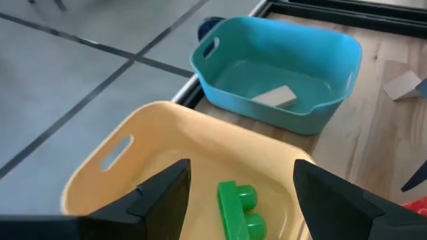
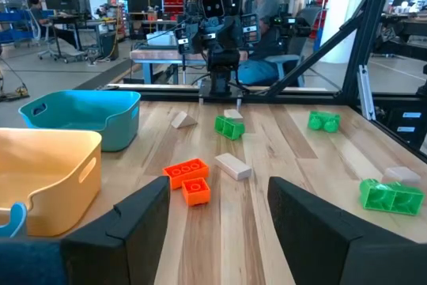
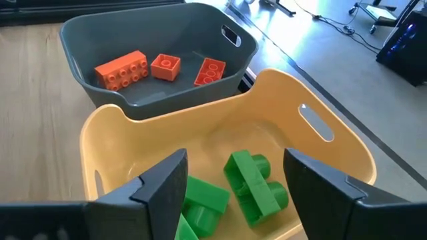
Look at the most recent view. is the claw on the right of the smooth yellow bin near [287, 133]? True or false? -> False
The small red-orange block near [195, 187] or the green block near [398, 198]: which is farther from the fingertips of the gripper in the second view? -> green block
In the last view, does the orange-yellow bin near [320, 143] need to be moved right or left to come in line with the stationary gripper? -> left
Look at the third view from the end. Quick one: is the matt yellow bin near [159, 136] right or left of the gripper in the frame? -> left
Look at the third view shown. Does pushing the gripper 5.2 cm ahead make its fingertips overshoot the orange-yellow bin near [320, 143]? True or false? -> False
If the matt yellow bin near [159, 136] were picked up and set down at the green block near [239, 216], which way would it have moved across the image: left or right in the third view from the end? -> right
